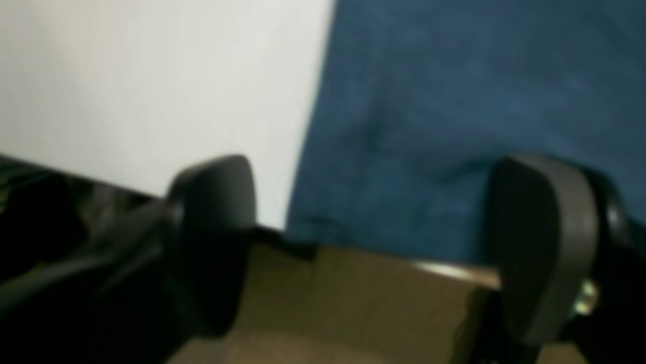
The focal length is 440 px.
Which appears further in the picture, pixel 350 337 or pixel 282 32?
pixel 350 337

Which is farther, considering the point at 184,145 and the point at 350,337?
the point at 350,337

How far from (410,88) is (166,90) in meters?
0.066

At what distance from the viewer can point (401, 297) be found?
0.856 metres

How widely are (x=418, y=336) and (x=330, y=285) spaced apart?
20.6 centimetres

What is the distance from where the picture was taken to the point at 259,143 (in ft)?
0.410

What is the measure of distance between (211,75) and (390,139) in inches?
2.00

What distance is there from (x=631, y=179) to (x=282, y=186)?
96mm

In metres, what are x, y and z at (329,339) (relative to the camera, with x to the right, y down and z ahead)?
(0.016, 0.326, 0.898)

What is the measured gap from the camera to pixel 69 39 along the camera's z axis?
13.0 centimetres

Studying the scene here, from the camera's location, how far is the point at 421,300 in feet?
2.782

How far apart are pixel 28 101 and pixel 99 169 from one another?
0.086 feet

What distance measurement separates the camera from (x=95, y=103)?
132 mm

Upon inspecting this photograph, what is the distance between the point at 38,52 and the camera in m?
0.132

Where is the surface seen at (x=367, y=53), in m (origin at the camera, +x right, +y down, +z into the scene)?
(0.012, -0.033, 0.117)

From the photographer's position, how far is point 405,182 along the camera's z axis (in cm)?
11.7

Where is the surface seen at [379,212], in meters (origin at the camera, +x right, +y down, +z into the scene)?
(0.016, 0.008, 0.119)

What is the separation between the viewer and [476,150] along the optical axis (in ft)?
0.370

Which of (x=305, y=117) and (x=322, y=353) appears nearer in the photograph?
(x=305, y=117)

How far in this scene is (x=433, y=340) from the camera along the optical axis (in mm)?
853

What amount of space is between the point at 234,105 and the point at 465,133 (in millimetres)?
63
